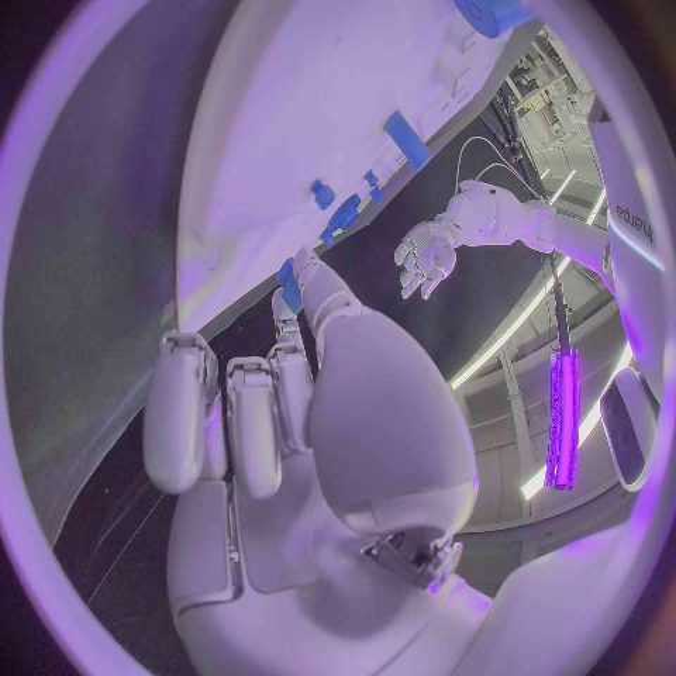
<question>The surface at 227,276 nearer to the lens than the surface at 448,306? (yes/no)</question>
<answer>yes</answer>
<question>what is distance of the surface at 445,193 to the camera
I need it in inches. Tell me briefly.</question>
<answer>Maybe 23 inches.</answer>
<question>depth check: the surface at 175,310 vs the surface at 479,442, which is farther
Answer in a sentence.</question>
<answer>The surface at 479,442 is farther.</answer>
<question>Could you figure out which of the surface at 423,173 and the surface at 496,379 is farther away? Answer in a sentence.</question>
<answer>The more distant is the surface at 496,379.</answer>
<question>distance from the surface at 496,379 to the surface at 423,173? I need it in inches. Answer in a sentence.</question>
<answer>The distance is about 117 inches.</answer>
<question>How long would a straight line from the surface at 227,276 to the surface at 445,193 be? I need it in inches. Tell me briefly.</question>
<answer>Approximately 32 inches.</answer>
